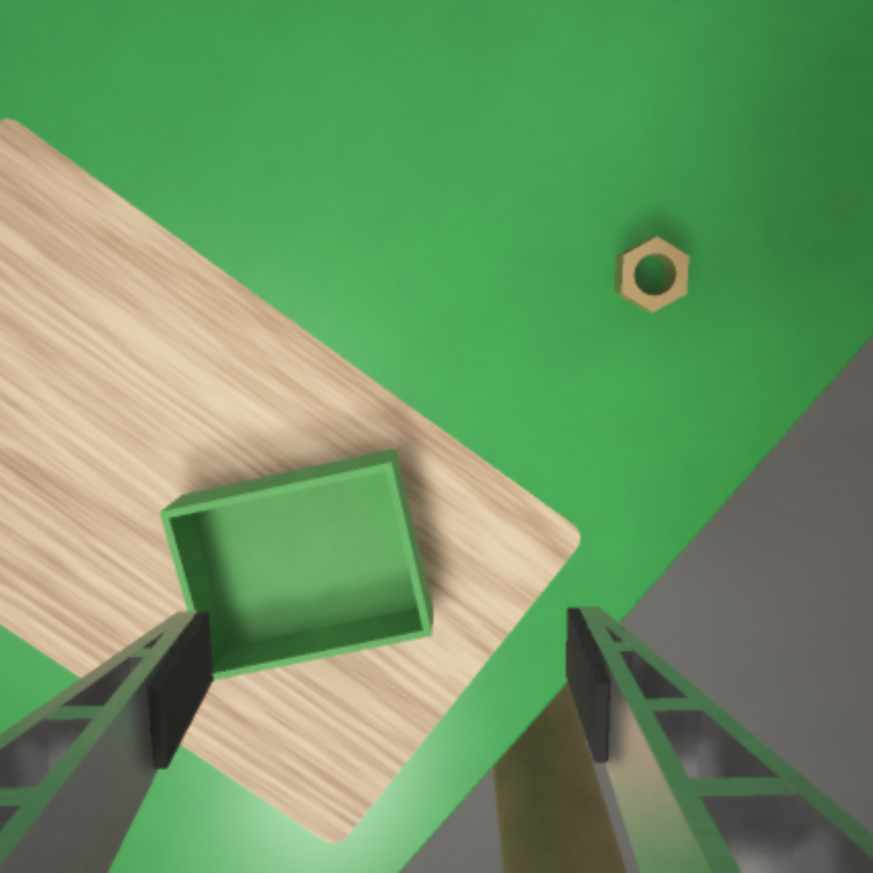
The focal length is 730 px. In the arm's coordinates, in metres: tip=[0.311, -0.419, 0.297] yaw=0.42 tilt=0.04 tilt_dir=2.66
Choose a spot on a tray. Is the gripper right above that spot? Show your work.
Tray: at (302, 564)
Spot straight below the gripper: (423, 426)
Offset right in the picture ≈ -0.067 m
Offset up in the picture ≈ -0.075 m
Picture right, in the arm's axes = (cos(yaw), sin(yaw)) = (cos(0.42), sin(0.42)) = (0.913, 0.408)
Picture up, in the arm's axes = (-sin(yaw), cos(yaw)) = (-0.408, 0.913)
Move = offset right × picture right + offset up × picture up = -0.067 × (0.913, 0.408) + (-0.075) × (-0.408, 0.913) = (-0.031, -0.096) m
Goal = tip + move = (0.311, -0.419) + (-0.031, -0.096) = (0.280, -0.515) m
Distance to move = √((-0.031)² + (-0.096)²) = 0.101 m
Lined up (within 0.02 m)? 0.101 ≥ 0.02, so no
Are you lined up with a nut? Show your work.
Nut: at (672, 273)
Spot straight below the gripper: (423, 426)
Offset right in the picture ≈ 0.126 m
Offset up in the picture ≈ 0.079 m
Picture right, in the arm's axes = (cos(yaw), sin(yaw)) = (cos(0.42), sin(0.42)) = (0.913, 0.408)
Picture up, in the arm's axes = (-sin(yaw), cos(yaw)) = (-0.408, 0.913)
Move = offset right × picture right + offset up × picture up = 0.126 × (0.913, 0.408) + 0.079 × (-0.408, 0.913) = (0.083, 0.124) m
Goal = tip + move = (0.311, -0.419) + (0.083, 0.124) = (0.394, -0.295) m
Distance to move = √(0.083² + 0.124²) = 0.149 m
Lined up (within 0.02 m)? 0.149 ≥ 0.02, so no
